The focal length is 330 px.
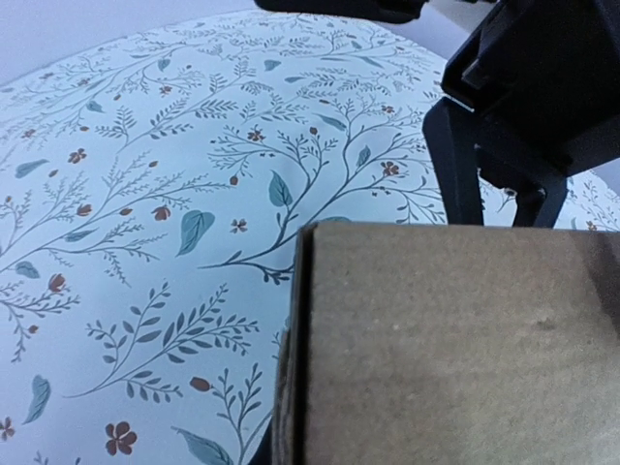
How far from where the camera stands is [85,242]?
0.167 metres

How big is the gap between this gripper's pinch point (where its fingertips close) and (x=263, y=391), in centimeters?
5.4

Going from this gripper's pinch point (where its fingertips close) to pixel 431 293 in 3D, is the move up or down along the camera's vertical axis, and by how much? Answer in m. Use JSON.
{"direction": "up", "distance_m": 0.042}

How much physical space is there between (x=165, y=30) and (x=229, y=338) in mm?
419

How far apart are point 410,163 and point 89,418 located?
0.889 ft

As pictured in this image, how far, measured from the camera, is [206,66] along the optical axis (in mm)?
308

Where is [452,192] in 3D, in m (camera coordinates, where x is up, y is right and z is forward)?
(0.011, 0.047, 0.100)

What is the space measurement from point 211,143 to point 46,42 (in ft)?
1.002

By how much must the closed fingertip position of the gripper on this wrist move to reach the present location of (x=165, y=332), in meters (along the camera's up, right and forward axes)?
(0.001, -0.070, 0.054)

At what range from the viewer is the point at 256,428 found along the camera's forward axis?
2.65 inches

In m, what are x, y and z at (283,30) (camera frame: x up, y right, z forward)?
(0.271, -0.033, 0.401)

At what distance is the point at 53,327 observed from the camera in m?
0.133

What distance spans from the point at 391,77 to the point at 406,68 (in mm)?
51

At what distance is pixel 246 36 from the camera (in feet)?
1.216

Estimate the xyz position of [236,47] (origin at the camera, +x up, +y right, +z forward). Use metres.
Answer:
(0.211, -0.083, 0.344)

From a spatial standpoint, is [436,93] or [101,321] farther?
[436,93]

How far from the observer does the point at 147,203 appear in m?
0.192

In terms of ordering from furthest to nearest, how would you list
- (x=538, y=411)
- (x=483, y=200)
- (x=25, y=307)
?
(x=483, y=200), (x=25, y=307), (x=538, y=411)

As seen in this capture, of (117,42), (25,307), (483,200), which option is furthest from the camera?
(117,42)

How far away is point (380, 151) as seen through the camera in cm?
25.6

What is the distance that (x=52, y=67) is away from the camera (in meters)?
0.291

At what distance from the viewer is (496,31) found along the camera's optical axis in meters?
0.075

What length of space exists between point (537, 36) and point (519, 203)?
0.073 m

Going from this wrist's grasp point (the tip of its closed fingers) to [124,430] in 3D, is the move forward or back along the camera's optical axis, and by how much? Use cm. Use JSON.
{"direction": "forward", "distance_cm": 2.1}

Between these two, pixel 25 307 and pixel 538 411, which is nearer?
pixel 538 411

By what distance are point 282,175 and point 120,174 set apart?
0.375ft

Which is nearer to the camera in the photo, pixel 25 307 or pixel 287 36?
pixel 25 307
